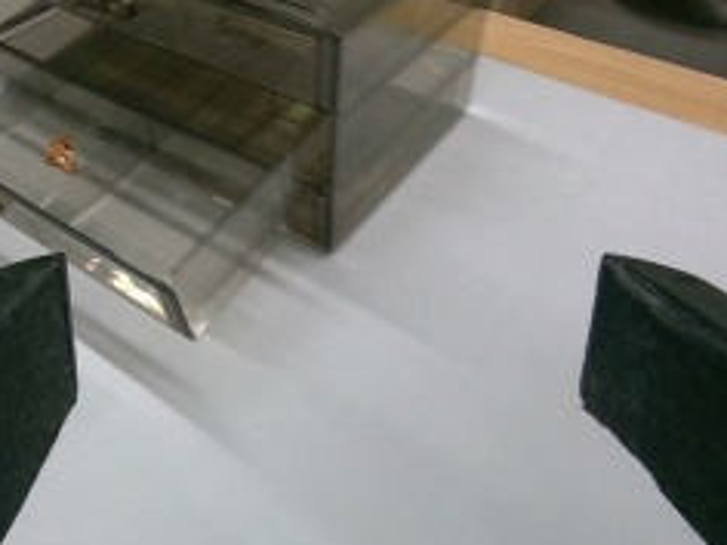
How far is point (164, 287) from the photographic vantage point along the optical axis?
0.205 metres

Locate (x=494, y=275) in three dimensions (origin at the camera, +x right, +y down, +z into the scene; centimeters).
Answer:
(5.3, 0.1, 29.0)

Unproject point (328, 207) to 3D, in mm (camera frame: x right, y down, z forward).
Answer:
(-15, -26, 270)

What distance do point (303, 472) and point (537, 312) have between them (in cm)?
11.5

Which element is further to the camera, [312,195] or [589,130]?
[589,130]

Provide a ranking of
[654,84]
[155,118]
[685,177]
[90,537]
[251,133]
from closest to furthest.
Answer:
[90,537], [251,133], [155,118], [685,177], [654,84]

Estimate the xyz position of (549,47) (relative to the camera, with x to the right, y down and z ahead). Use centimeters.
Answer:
(12.0, -14.7, 45.0)

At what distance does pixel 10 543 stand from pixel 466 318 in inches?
7.10

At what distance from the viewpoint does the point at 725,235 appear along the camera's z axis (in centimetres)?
31.3

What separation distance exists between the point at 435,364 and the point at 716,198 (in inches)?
6.59

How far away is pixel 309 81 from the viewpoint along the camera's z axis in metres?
0.234

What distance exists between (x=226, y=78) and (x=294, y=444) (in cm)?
14.1

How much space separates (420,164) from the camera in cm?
33.6

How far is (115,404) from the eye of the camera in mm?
236

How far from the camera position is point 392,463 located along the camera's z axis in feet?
0.754

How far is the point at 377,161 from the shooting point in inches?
11.38

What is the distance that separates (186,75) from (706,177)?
0.248 m

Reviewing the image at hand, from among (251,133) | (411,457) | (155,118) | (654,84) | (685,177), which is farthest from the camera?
(654,84)

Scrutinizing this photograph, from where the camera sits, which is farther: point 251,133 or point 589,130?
point 589,130

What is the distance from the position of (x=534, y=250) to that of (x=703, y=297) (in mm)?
212

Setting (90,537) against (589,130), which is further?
(589,130)

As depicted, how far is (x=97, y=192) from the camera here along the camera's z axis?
308mm

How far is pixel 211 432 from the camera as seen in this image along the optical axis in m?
0.232
